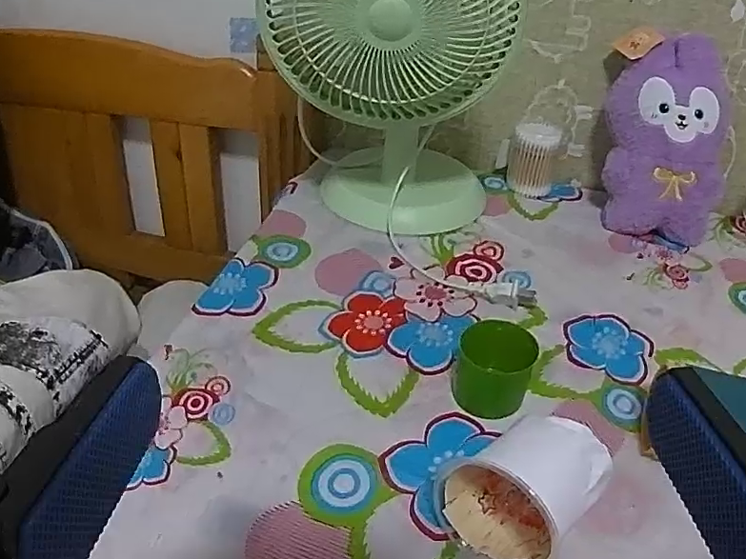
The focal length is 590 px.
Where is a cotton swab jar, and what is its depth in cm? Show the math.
Position in the image: (534, 154)
Edge pixels: (524, 195), (544, 121)
Size in pixels = sqrt((544 - 524)^2 + (195 - 121)^2) = 77 px
True size: about 8.7 cm
Depth = focal length * true size / size in pixels = 590 * 8.7 / 77 = 66.7 cm
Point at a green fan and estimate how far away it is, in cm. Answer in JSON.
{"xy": [392, 0], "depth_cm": 42.3}
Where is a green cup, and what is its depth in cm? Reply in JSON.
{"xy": [497, 352], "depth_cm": 38.5}
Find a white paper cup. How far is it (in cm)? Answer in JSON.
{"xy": [555, 460], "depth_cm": 25.9}
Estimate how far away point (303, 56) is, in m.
0.470
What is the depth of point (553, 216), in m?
0.623
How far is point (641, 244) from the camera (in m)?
0.578
